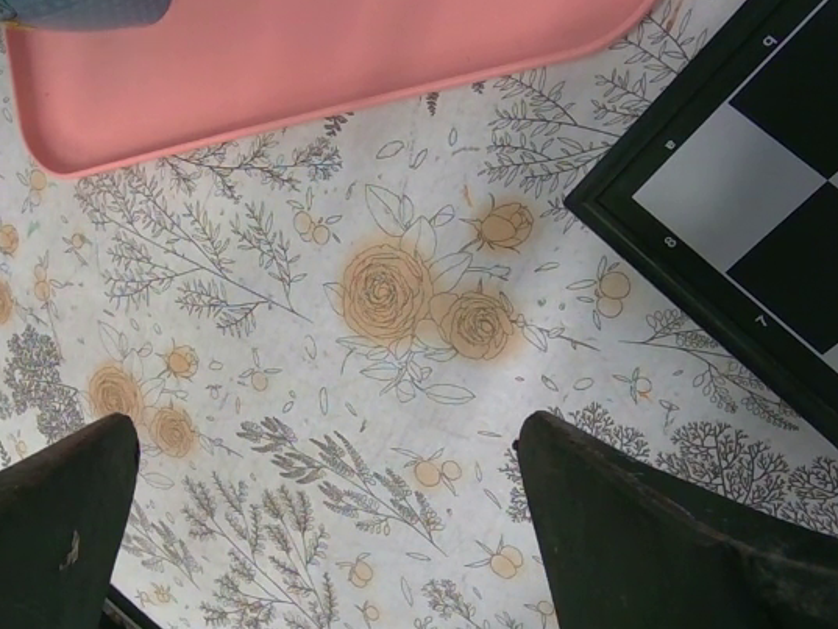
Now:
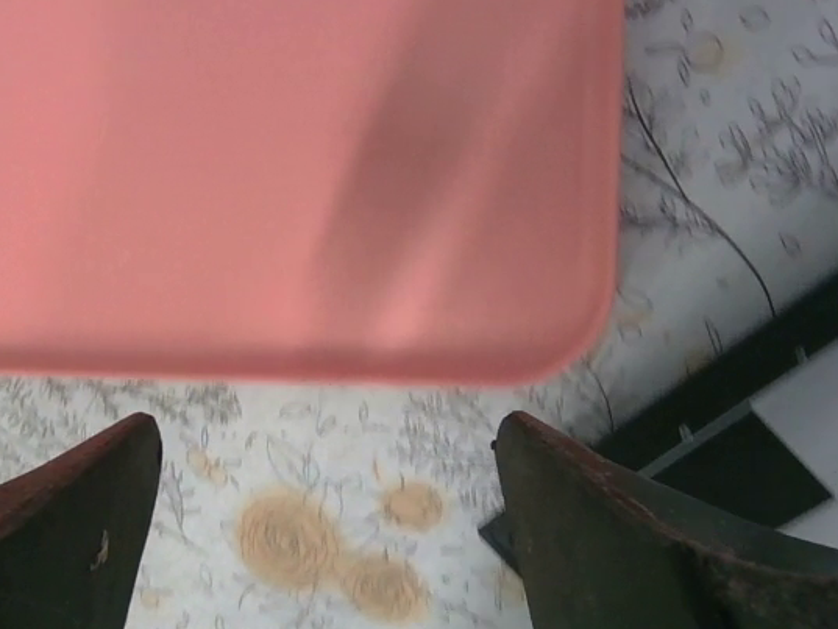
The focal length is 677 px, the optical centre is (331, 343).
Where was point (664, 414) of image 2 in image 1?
[743, 27]
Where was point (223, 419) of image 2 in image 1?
[326, 175]
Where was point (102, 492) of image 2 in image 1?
on the gripper
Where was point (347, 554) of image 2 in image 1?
[443, 294]
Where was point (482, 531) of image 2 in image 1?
[568, 203]
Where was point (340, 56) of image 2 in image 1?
out of view
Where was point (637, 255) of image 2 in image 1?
out of view
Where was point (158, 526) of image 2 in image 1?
[268, 301]
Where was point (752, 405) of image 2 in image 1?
out of view
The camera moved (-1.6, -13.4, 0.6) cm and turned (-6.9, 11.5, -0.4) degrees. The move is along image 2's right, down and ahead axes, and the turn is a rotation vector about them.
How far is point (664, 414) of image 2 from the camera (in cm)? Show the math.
In image 1: (743, 27)
Lens distortion: small
Corrected for the turn = (743, 27) rotated by (6.9, -11.5, 0.4) degrees = (596, -39)
Parallax in y = -39 − 414 = -453 px
Pixels from centre = -39 − 343 = -382 px
Depth = (focal length × move down − pixels from centre × move ahead) / parallax = (677 × (-13.4) − (-382) × 0.6) / (-453) = (-9071.8 − (-229.2)) / (-453) = -8842.6 / (-453) = 19.5 cm
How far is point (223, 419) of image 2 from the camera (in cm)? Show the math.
In image 1: (326, 175)
Lens distortion: small
Corrected for the turn = (326, 175) rotated by (6.9, -11.5, 0.4) degrees = (187, 80)
Parallax in y = 80 − 419 = -339 px
Pixels from centre = 80 − 343 = -263 px
Depth = (focal length × move down − pixels from centre × move ahead) / parallax = (677 × (-13.4) − (-263) × 0.6) / (-339) = (-9071.8 − (-157.8)) / (-339) = -8914 / (-339) = 26.3 cm
